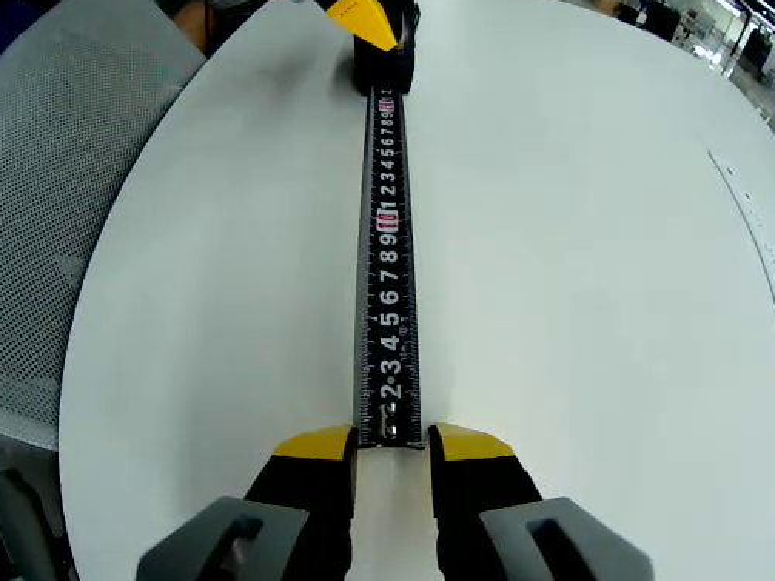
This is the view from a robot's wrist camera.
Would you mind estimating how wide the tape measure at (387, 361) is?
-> 2.4 centimeters
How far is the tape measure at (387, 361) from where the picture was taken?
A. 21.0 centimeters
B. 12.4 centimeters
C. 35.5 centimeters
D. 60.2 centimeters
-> B. 12.4 centimeters
